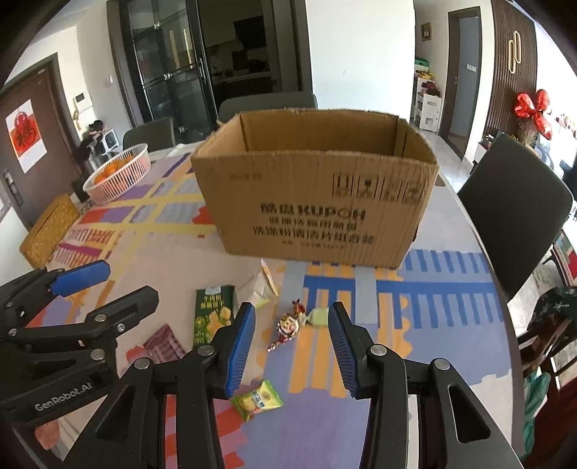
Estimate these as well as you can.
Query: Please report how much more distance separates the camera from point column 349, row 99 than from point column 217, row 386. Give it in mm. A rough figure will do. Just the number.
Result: 1019
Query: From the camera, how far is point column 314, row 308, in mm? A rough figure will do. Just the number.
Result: 231
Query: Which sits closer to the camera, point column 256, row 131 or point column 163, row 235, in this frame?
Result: point column 256, row 131
